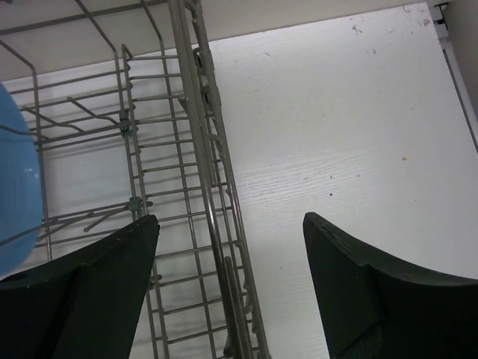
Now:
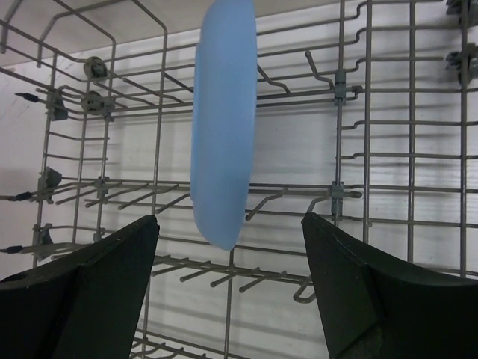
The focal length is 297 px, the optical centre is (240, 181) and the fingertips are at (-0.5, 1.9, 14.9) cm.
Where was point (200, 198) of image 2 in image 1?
out of view
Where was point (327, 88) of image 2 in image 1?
[112, 125]
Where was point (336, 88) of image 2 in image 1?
[120, 124]
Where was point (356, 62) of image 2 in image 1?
[131, 102]
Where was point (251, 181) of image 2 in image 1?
[59, 213]
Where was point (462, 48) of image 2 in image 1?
[200, 88]
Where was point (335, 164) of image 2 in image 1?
[130, 183]
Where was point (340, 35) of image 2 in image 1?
[119, 83]
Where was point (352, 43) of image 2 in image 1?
[129, 89]
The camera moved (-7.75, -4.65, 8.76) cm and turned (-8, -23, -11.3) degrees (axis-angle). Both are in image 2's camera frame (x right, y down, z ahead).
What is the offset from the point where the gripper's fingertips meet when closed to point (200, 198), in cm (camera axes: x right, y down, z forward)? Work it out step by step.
Match in image 1: out of view, so can't triangulate
Depth by eye ≈ 18.6 cm
Right of the camera = (x - centre x) × depth / focal length = (200 - 240) × 18.6 / 297 = -2.5 cm
Down from the camera = (y - centre y) × depth / focal length = (198 - 181) × 18.6 / 297 = 1.1 cm
From the fingertips = (right, down, depth) - fingertips = (-2.5, 1.1, 18.6) - (-0.5, 1.9, 14.9) = (-2.0, -0.8, 3.7) cm
If I closed now, would that point be between the fingertips? no
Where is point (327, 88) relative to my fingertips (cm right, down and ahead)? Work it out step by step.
Match in image 1: (112, 125)
Lens distortion: small
Corrected for the turn = (112, 125) rotated by (8, 23, 11.3) degrees = (252, 75)
Shift in x = 252 - 327 = -75 px
Pixels from centre = 252 - 240 = 12 px
Depth = (focal length × move right - pixels from centre × move ahead) / shift = (297 × (-7.75) - 12 × 8.76) / (-75) = (-2301.75 - 105.12) / (-75) = -2406.87 / (-75) = 32.1 cm
Right of the camera = (x - centre x) × depth / focal length = (327 - 240) × 32.1 / 297 = 9.4 cm
Down from the camera = (y - centre y) × depth / focal length = (88 - 181) × 32.1 / 297 = -10.1 cm
From the fingertips = (right, down, depth) - fingertips = (9.4, -10.1, 32.1) - (-0.5, 1.9, 14.9) = (9.9, -12.0, 17.2) cm
If I closed now, would that point be between the fingertips? no
